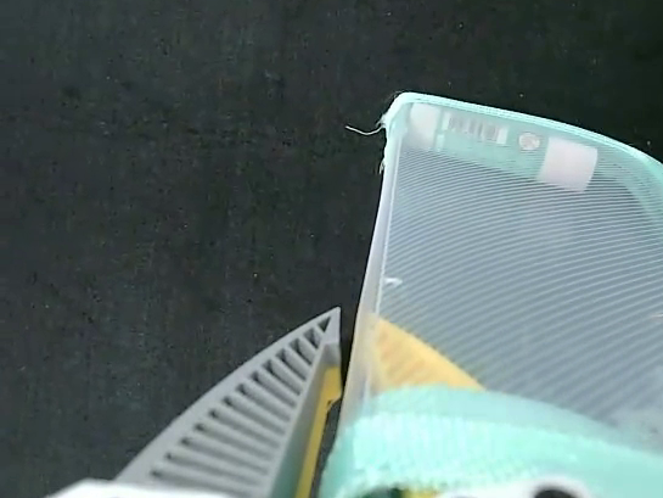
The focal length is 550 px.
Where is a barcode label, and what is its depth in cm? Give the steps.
Location: (479, 129)
Opposite edges: (444, 120), (506, 137)
Span in pixels = √((506 - 444)² + (137 - 120)²) = 64 px
True span ≈ 2.6 cm
Distance = focal length · true span / span in pixels = 550 · 2.6 / 64 = 22.3 cm
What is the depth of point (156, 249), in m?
0.242
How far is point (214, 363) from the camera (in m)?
0.248
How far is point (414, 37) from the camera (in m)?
0.231
